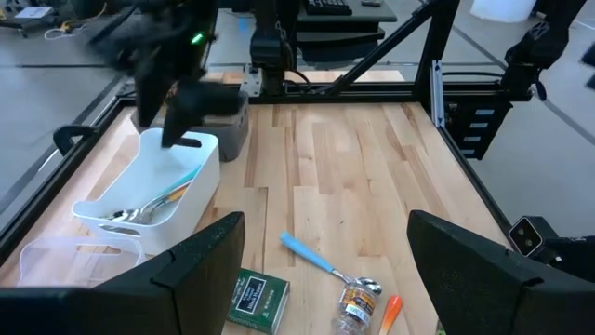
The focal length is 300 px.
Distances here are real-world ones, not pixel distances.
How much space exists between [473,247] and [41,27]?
16.858ft

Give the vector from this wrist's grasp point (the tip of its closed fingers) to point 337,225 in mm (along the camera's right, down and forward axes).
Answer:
(48, 66, 352)

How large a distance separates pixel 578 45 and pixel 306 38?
11.291 ft

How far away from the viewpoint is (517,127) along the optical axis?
1995 millimetres

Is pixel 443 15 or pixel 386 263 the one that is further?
pixel 443 15

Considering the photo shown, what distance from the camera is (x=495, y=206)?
1.581 feet

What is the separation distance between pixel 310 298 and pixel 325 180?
215 mm

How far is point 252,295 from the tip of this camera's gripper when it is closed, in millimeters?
278

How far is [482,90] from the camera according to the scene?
0.748m

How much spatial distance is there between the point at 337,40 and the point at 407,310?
1003 millimetres

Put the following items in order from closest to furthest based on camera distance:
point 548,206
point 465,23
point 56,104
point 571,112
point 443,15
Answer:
point 443,15
point 548,206
point 571,112
point 56,104
point 465,23

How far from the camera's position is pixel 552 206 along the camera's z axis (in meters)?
1.498

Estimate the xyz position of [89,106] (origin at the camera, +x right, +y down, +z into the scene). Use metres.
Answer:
(-1.690, -0.511, 2.397)

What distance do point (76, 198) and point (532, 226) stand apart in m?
0.691

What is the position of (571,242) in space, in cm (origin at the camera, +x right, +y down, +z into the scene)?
(33.8, 9.0, 37.2)

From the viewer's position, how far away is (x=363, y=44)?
1179mm

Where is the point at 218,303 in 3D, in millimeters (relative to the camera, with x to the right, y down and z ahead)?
(-22, 36, 81)

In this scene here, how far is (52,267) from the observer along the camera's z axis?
0.408 m

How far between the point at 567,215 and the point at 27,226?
199.3 cm

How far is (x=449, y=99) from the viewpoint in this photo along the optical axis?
0.728m

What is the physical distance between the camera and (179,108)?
317 mm

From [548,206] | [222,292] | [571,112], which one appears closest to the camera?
[222,292]

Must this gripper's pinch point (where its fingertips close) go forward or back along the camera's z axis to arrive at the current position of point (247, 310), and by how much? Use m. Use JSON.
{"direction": "forward", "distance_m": 0.226}

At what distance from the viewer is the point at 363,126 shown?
65.8 cm

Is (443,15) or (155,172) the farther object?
(443,15)

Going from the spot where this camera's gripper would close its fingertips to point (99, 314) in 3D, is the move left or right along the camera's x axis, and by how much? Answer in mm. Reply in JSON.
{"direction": "left", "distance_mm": 37}

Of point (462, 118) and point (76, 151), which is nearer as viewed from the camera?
point (76, 151)
